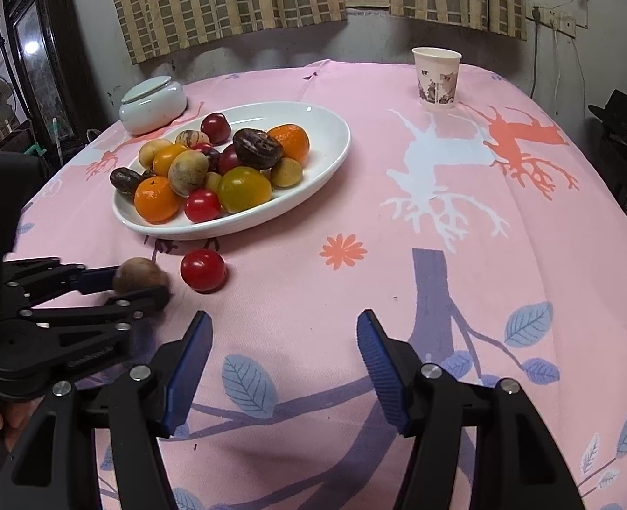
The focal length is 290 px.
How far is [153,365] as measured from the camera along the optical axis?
0.076 metres

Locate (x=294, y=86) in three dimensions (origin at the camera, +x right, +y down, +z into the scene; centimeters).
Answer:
(-2.9, -29.5, 44.2)

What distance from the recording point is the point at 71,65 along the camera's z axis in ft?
2.525

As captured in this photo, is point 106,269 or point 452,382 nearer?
point 452,382

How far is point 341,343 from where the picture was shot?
6.34 inches

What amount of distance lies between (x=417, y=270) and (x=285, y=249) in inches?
3.79

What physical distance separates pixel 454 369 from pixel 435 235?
102 mm

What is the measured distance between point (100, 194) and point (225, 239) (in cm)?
24.4

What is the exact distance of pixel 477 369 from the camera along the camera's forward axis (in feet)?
0.447

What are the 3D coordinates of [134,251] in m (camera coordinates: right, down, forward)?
(-0.164, -0.002, 0.228)

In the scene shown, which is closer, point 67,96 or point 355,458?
point 355,458

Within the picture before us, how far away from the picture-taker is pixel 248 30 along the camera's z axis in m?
0.752

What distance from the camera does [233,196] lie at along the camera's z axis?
8.22 inches

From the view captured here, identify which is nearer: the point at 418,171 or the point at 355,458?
the point at 355,458

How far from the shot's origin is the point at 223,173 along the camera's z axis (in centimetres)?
23.9

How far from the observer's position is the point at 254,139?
20.9 cm

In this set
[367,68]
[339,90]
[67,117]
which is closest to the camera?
[339,90]

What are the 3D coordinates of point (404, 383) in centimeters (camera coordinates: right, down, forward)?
(2.8, 3.9, 7.7)

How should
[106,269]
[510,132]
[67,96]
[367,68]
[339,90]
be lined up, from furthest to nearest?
[67,96]
[367,68]
[339,90]
[510,132]
[106,269]

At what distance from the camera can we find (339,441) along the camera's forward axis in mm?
124

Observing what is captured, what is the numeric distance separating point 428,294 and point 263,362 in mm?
110

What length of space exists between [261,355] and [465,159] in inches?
10.33

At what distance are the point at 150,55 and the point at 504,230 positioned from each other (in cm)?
135.6
